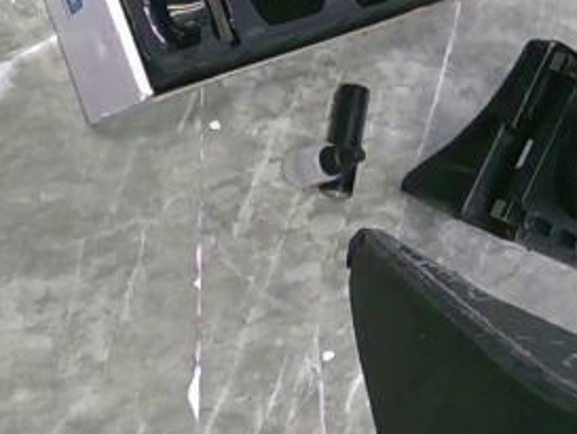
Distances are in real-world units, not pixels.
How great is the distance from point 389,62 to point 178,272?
20.3 centimetres

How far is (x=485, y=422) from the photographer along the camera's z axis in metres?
0.097

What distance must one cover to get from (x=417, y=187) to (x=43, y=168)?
227 mm

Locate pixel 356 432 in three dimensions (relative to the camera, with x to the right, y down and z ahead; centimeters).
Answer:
(3.6, 11.9, 48.4)

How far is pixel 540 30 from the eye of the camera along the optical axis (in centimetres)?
62.7

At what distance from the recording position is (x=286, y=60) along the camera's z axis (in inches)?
18.85

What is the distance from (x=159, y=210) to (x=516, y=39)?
31.9 cm

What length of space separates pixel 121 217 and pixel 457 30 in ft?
0.935

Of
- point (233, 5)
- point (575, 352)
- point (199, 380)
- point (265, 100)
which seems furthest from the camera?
point (265, 100)

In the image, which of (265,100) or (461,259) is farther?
(461,259)

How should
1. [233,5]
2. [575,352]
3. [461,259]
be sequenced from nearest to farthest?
[575,352], [233,5], [461,259]

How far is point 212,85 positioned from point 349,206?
0.112 meters

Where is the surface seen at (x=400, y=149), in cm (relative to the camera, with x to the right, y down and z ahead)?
(6.7, -4.3, 52.7)

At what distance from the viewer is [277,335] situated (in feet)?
1.502

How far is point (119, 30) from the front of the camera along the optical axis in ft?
1.135

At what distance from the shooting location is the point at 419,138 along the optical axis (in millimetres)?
539

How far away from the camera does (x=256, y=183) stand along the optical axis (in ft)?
1.503

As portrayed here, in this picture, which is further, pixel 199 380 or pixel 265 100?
pixel 265 100

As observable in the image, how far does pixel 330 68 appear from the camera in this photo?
49.9cm

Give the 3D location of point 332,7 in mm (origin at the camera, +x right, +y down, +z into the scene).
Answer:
(23, -109, 433)

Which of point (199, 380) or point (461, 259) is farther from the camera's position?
point (461, 259)

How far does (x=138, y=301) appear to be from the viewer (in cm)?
40.8

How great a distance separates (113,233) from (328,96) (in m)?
0.165
